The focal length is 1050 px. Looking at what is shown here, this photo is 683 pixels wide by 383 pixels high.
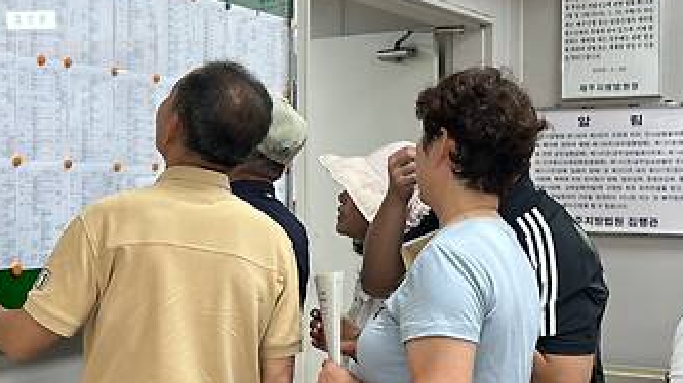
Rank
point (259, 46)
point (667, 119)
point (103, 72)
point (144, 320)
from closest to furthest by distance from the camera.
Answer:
point (144, 320) → point (103, 72) → point (259, 46) → point (667, 119)

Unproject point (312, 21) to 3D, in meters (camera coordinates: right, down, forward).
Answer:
(-0.13, -0.75, 4.60)

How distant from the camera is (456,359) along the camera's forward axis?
152cm

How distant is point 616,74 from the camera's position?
4267mm

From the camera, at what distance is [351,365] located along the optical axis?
178cm

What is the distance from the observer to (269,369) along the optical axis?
5.72 ft

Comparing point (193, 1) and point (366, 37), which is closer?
point (193, 1)

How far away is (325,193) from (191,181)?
2.77 m

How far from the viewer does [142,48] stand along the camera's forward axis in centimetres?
216

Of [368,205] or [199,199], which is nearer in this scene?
[199,199]

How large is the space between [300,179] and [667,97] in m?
1.94

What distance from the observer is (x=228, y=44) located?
2473 millimetres

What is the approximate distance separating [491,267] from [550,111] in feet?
9.69

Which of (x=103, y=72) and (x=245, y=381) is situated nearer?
(x=245, y=381)

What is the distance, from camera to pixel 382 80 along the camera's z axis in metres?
4.33

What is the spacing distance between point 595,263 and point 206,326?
0.73 meters

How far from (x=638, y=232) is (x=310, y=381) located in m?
1.59

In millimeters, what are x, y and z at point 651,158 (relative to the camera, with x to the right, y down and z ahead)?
(1219, -131, 4218)

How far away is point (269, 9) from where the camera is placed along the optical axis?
266 cm

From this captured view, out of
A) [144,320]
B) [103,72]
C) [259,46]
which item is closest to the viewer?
[144,320]

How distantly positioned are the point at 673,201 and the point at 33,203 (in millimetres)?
2942

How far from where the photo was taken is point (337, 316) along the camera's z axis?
1.77 meters

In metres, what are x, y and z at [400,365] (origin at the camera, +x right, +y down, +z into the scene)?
(0.09, 0.27, 1.66)
